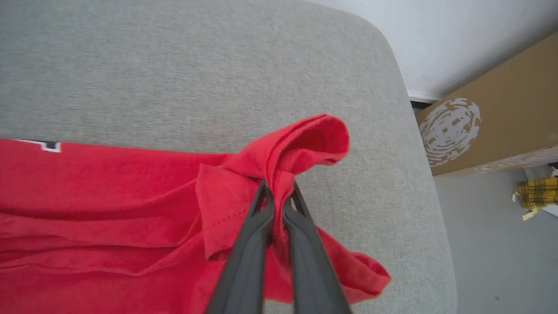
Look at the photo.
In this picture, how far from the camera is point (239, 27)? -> 25.7 centimeters
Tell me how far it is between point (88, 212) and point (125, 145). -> 5.7 centimeters
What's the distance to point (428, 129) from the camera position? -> 72.1 centimeters
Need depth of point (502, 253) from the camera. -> 67.3 centimeters
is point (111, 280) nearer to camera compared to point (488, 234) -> yes
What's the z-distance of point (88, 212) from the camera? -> 14.2 centimeters
